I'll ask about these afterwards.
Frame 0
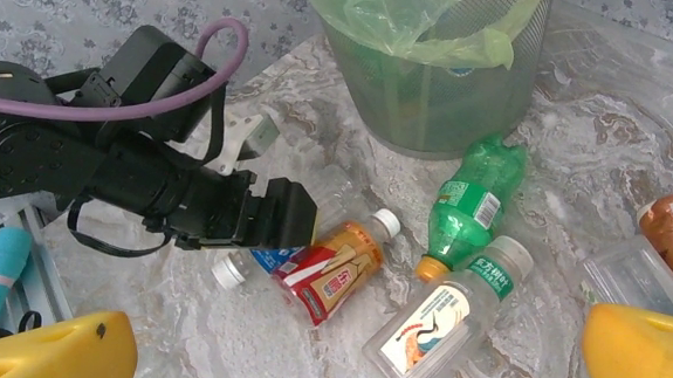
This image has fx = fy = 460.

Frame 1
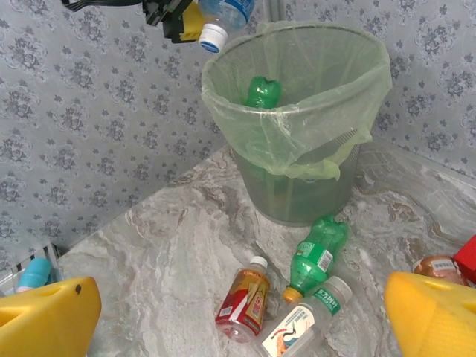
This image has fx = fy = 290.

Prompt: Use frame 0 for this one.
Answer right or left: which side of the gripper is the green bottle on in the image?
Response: right

